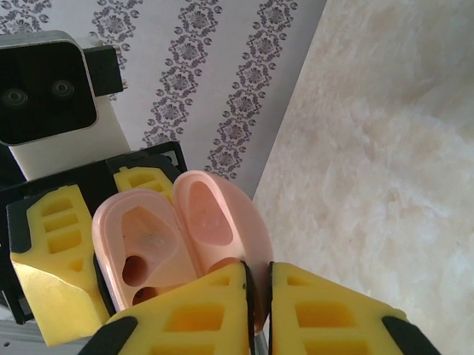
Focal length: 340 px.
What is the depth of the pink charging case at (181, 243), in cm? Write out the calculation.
Actual span ≈ 5.2 cm
Edges: (92, 231), (272, 257)
Apparent span = √((272 - 92)² + (257 - 231)²) = 182 px
Distance = focal length · actual span / apparent span = 340 · 5.2 / 182 = 9.7 cm
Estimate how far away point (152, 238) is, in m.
0.10
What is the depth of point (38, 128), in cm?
14.9
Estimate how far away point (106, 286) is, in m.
0.10
